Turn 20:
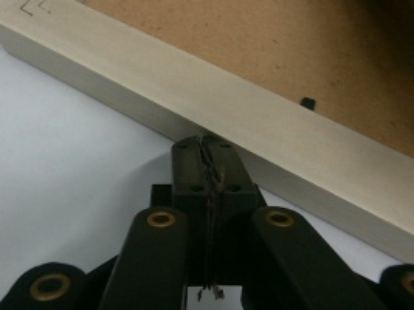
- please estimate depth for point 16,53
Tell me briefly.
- The scene depth at point 16,53 is 0.121 m.
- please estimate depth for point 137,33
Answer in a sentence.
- In this image, the depth of point 137,33 is roughly 0.112 m.
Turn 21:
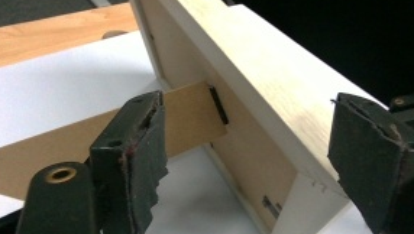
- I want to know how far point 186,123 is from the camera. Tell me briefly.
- The range from the camera to point 186,123 is 0.211 m.
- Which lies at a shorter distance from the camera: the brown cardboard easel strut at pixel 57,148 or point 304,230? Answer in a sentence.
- From the camera's viewpoint, the closer of the brown cardboard easel strut at pixel 57,148 and point 304,230 is point 304,230.
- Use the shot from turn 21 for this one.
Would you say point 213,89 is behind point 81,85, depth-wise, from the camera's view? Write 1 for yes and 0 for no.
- 0
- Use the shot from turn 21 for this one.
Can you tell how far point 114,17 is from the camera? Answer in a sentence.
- Relative to the camera, point 114,17 sits at a depth of 0.481 m.
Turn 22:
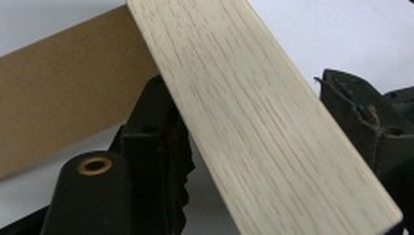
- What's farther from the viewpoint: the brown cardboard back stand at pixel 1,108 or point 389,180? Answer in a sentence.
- Between the brown cardboard back stand at pixel 1,108 and point 389,180, the more distant from the lens is the brown cardboard back stand at pixel 1,108.
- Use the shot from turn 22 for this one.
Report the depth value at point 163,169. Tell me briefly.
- Measured from the camera, point 163,169 is 0.081 m away.
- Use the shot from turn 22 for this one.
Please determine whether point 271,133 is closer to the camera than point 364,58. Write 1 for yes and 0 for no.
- 1
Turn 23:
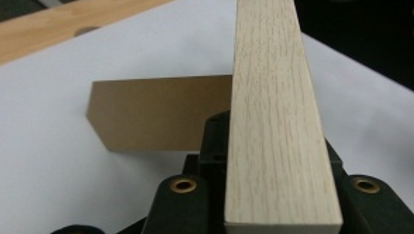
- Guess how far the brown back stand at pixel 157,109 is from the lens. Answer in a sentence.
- The brown back stand at pixel 157,109 is at a depth of 0.241 m.
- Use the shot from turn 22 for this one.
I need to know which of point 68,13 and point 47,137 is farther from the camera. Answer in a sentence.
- Checking point 68,13 against point 47,137, the farther from the camera turns out to be point 68,13.
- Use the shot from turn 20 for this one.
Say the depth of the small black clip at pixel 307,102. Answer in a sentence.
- Measured from the camera, the small black clip at pixel 307,102 is 0.115 m away.
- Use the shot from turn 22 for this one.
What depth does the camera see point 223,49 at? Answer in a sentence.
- Relative to the camera, point 223,49 sits at a depth of 0.082 m.
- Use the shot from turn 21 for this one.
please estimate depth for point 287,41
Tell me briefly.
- The range from the camera to point 287,41 is 0.525 m.
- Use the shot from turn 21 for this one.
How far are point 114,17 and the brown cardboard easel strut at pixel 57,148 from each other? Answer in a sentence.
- The 3D distance between point 114,17 and the brown cardboard easel strut at pixel 57,148 comes to 0.308 m.
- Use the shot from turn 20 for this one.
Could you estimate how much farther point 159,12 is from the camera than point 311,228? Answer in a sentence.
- From the viewpoint, point 159,12 is farther than point 311,228 by approximately 0.053 m.
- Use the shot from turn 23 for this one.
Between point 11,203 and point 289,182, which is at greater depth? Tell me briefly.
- For point 11,203 versus point 289,182, the deeper object is point 11,203.
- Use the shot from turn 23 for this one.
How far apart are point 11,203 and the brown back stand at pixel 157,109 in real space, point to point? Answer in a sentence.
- The distance of point 11,203 from the brown back stand at pixel 157,109 is about 0.125 m.
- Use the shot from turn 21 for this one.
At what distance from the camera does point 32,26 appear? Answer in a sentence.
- The estimated depth of point 32,26 from the camera is 0.422 m.
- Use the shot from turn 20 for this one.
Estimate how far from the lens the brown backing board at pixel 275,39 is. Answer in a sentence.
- Along the camera's viewing axis, the brown backing board at pixel 275,39 is 0.128 m out.
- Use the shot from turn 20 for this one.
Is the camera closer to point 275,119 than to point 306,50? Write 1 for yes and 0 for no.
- 1
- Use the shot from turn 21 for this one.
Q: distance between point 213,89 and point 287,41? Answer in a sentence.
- A straight line from point 213,89 to point 287,41 would be 0.365 m long.
